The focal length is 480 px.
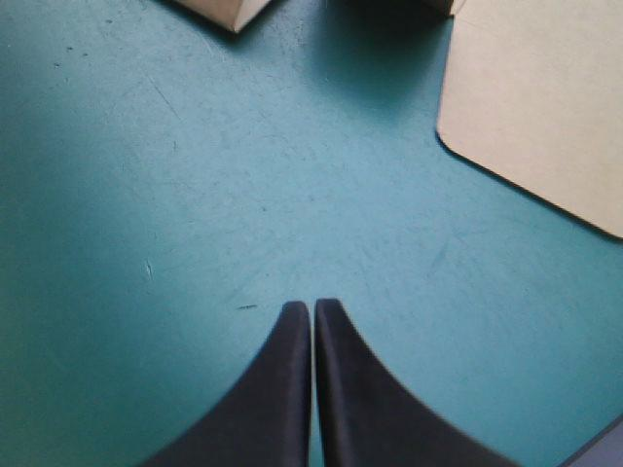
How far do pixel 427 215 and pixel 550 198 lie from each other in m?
0.068

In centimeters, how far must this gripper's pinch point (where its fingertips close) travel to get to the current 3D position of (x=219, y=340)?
10.5

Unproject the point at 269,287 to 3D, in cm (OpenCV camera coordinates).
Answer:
(-1.8, 3.6, 22.5)

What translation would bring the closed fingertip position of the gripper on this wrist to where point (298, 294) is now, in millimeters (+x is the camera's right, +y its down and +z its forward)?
(-6, 8, 105)

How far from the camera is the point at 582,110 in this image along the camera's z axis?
28.6 cm

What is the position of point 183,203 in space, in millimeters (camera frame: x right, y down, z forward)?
(-62, -3, 239)

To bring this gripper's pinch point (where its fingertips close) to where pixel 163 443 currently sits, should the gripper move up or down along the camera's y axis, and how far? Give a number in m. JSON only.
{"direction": "down", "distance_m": 0.062}

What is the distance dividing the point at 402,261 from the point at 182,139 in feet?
0.427

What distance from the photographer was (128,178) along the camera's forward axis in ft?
0.796

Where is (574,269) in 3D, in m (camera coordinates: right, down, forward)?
(0.133, 0.030, 0.241)

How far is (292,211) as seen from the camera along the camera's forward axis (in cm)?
24.2

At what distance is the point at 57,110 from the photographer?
25.6 centimetres

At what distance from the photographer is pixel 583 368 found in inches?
8.70

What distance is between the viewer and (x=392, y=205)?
9.78 inches

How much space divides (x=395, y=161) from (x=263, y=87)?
86mm

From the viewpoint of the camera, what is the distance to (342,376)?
8.2cm

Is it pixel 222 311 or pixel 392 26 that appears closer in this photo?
pixel 222 311

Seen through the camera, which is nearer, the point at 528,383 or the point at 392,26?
the point at 528,383

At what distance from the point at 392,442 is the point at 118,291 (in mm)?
184

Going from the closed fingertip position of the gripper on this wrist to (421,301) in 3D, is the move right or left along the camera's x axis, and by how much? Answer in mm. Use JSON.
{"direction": "right", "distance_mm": 52}

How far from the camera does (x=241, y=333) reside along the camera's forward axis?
0.215 metres

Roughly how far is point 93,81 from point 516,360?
25.7cm

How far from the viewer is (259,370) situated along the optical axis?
0.084 m

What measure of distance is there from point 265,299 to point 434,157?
12.0 centimetres

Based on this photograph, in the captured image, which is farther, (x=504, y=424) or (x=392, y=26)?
(x=392, y=26)
